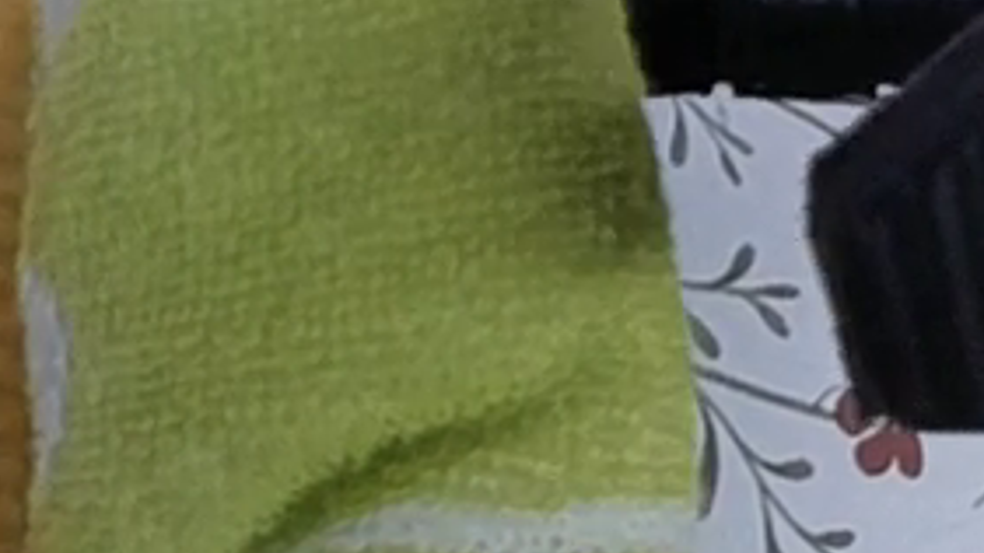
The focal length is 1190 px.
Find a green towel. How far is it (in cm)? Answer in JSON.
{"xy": [362, 383], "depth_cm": 7.8}
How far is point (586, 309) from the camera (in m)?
0.082
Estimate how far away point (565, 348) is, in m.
0.081
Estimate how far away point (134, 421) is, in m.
0.079
